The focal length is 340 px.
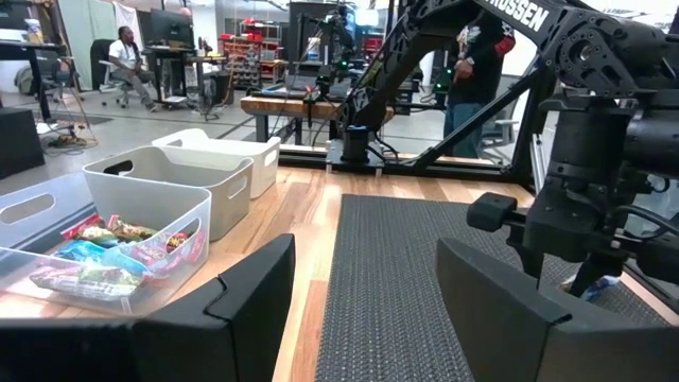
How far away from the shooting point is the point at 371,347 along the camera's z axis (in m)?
0.313

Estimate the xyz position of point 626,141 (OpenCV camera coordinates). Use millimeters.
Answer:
(223, -41, 267)

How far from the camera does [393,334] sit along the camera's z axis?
1.077ft

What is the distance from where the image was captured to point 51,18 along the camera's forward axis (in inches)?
118.80

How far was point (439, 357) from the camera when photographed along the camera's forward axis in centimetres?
30.7

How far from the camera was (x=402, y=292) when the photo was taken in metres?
0.389

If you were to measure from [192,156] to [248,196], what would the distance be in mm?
128

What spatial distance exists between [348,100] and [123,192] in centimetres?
44.1

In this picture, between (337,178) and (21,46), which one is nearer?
(337,178)

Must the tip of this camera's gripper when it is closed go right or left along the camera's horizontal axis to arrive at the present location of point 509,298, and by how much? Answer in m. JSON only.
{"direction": "right", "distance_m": 0.023}

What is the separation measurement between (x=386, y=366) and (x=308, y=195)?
1.247 ft

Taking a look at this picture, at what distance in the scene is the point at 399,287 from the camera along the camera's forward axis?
0.397 metres

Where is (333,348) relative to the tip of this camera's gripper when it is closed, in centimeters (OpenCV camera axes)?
(-1.8, 12.1, 20.0)

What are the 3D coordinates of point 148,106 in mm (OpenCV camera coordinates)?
(-2537, -1142, 4450)

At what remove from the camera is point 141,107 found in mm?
4506

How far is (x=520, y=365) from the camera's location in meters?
0.066

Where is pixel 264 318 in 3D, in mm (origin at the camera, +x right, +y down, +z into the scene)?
(-17, 28, 76)

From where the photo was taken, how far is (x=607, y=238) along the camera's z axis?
0.932 ft

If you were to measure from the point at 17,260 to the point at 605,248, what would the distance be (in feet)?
1.838

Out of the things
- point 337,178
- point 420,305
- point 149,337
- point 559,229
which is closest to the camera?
point 149,337

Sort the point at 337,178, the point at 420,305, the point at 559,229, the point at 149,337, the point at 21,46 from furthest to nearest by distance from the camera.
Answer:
the point at 21,46
the point at 337,178
the point at 420,305
the point at 559,229
the point at 149,337

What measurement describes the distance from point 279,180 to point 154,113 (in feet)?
14.727

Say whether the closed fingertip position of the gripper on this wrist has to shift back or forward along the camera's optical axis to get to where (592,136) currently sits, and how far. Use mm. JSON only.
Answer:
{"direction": "forward", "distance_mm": 177}

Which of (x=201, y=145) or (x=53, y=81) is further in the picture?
(x=53, y=81)

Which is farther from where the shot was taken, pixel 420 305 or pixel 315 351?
pixel 420 305

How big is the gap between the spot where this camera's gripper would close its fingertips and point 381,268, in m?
0.330

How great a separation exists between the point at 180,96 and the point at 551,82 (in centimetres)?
472.6
